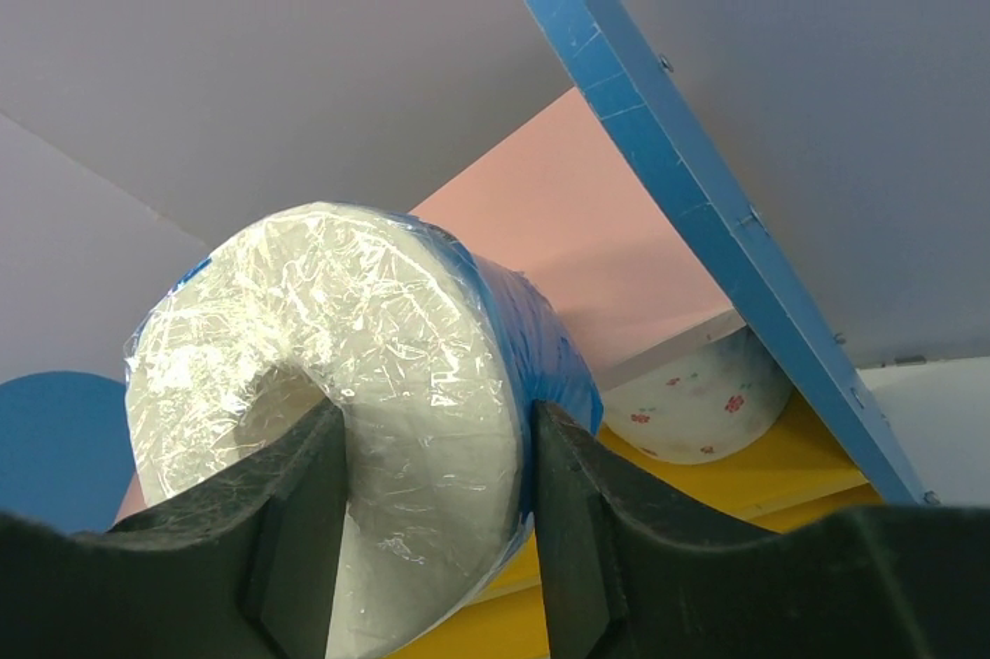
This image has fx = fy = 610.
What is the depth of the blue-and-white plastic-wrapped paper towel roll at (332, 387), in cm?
14.7
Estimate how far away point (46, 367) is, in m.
0.560
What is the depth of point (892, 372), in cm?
52.9
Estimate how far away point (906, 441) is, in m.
0.494
